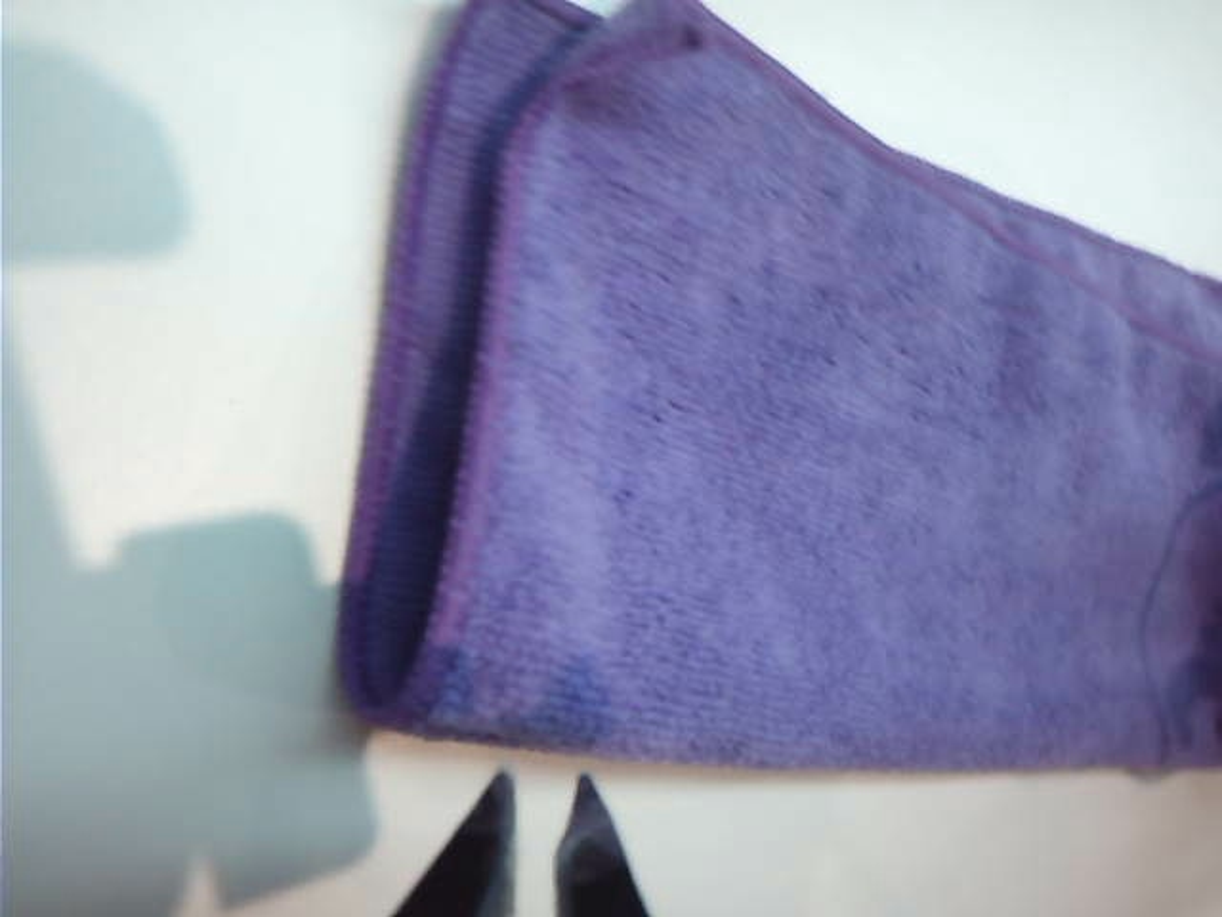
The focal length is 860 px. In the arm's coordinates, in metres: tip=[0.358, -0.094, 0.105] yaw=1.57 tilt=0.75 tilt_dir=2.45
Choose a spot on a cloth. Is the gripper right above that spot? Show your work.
Cloth: at (802, 440)
Spot straight below the gripper: (406, 708)
Gap right in the image ≈ 0.089 m
Gap up in the image ≈ 0.048 m
Image right, in the arm's axes = (cos(yaw), sin(yaw)) = (cos(1.57), sin(1.57)) = (0.001, 1.000)
Image up, in the arm's axes = (-sin(yaw), cos(yaw)) = (-1.000, 0.001)
Move = gap right · image right + gap up · image up = 0.089 · (0.001, 1.000) + 0.048 · (-1.000, 0.001) = (-0.048, 0.089) m
Goal = tip + move = (0.358, -0.094) + (-0.048, 0.089) = (0.310, -0.005) m
Distance to move = √((-0.048)² + 0.089²) = 0.101 m
Lined up (within 0.02 m)? 0.101 ≥ 0.02, so no
